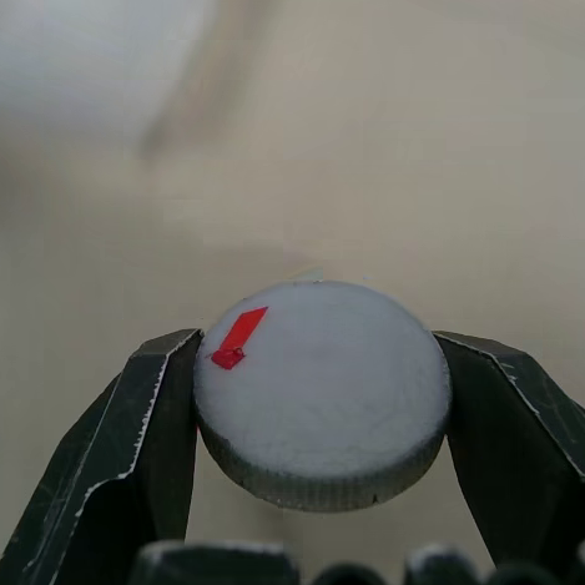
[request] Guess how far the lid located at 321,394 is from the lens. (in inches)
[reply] Its depth is about 3.2 in.
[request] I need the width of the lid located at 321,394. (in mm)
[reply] Around 44 mm, I'd say.
